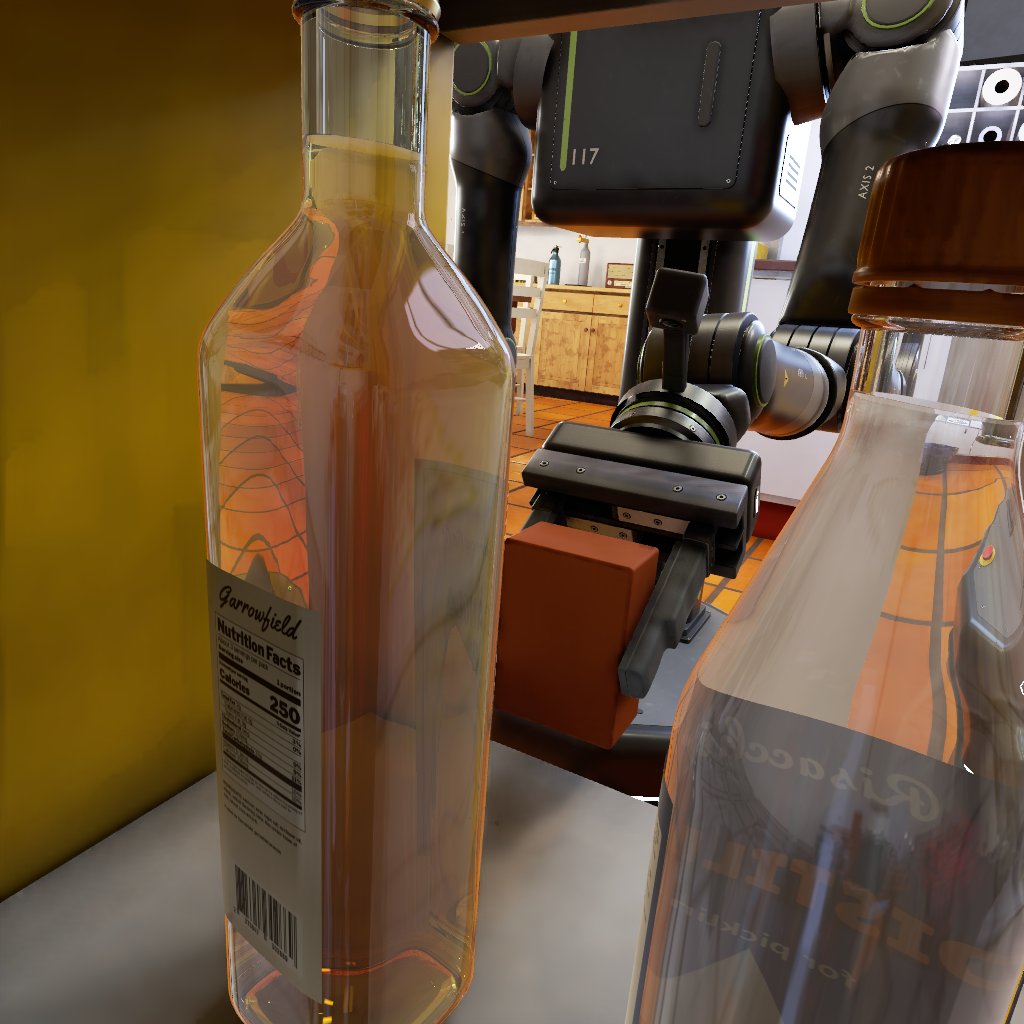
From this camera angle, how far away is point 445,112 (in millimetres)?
374

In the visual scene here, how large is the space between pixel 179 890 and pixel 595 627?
0.18 meters

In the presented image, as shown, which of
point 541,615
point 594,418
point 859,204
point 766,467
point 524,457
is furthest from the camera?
point 594,418

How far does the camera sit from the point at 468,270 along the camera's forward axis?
37.51 inches

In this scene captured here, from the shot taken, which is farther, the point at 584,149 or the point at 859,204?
the point at 584,149

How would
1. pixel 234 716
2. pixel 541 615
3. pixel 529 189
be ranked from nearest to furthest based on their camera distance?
pixel 234 716, pixel 541 615, pixel 529 189

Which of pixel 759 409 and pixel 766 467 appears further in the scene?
pixel 766 467

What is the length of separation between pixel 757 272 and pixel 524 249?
4300 millimetres

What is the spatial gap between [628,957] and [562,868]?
4.3cm

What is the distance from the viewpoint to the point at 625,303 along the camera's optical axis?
536.6 cm

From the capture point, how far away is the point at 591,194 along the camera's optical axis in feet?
2.71

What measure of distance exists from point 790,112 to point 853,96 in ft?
0.29

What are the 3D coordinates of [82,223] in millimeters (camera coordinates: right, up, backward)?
(-137, 92, -230)

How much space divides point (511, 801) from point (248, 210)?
26.9cm

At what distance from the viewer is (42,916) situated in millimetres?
245

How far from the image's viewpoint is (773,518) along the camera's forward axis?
2.51m

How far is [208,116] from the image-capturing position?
0.26 metres

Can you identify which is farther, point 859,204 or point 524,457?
point 524,457

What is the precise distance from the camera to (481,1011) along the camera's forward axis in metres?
0.22

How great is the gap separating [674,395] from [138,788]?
1.003 ft

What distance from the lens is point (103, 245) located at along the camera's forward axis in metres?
0.24

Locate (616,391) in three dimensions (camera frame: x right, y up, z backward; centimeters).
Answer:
(80.5, 92.8, -554.6)

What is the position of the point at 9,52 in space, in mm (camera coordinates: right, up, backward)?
(-142, 130, -204)
